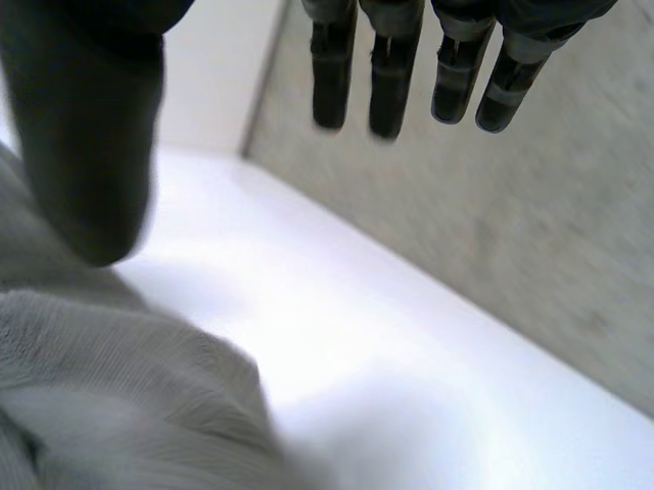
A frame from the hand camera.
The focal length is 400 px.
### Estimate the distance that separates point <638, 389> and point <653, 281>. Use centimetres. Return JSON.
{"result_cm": 13.8}

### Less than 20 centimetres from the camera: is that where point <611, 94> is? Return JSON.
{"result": false}

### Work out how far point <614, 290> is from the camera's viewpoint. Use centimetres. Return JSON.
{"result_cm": 50.8}

